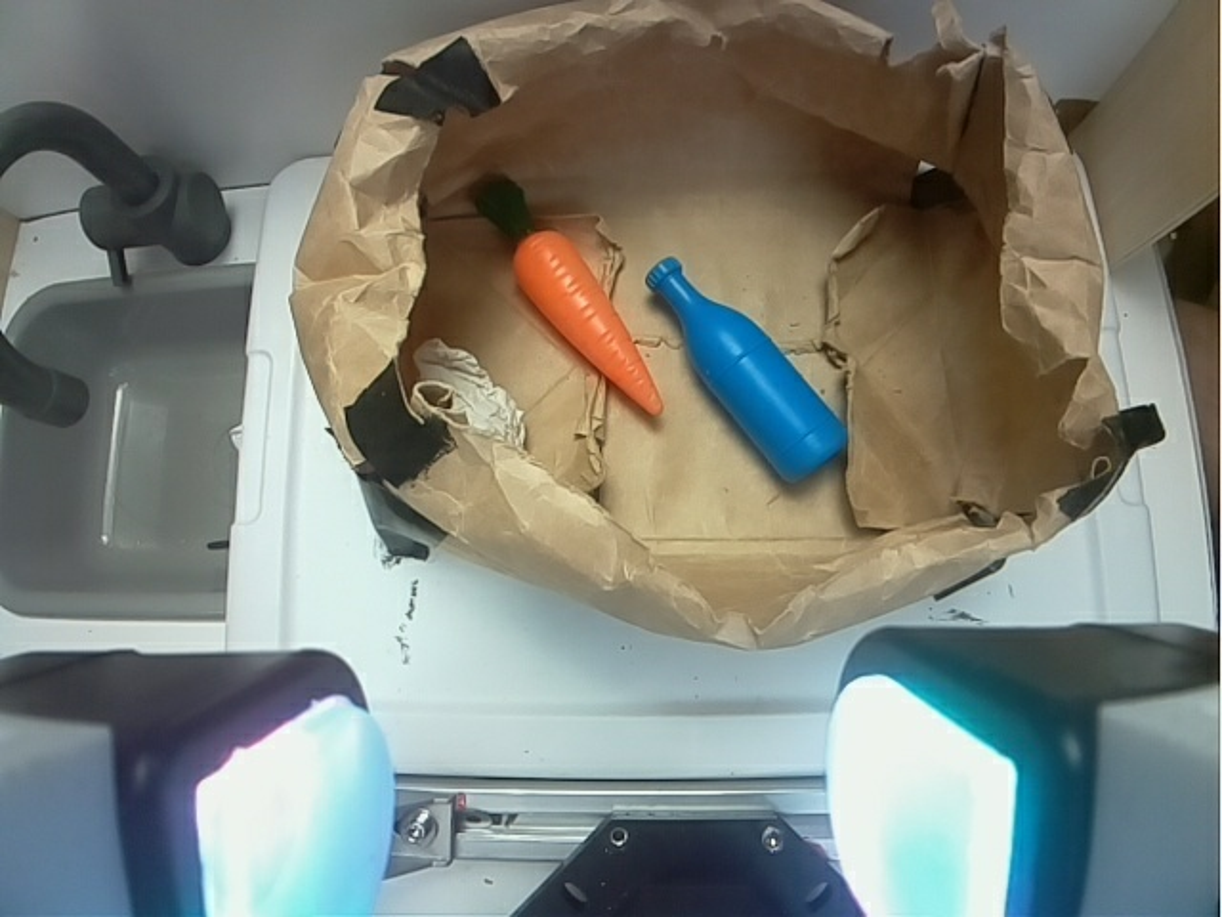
The object referred to as the blue bottle is roughly 10.9 centimetres long.
The breadth of the blue bottle is about 3.1 centimetres.
From where the picture was taken, the blue bottle is about 25.2 centimetres away.
Measured point to point, the orange carrot located at (558,281) and the blue bottle located at (783,415) are 10.9 centimetres apart.
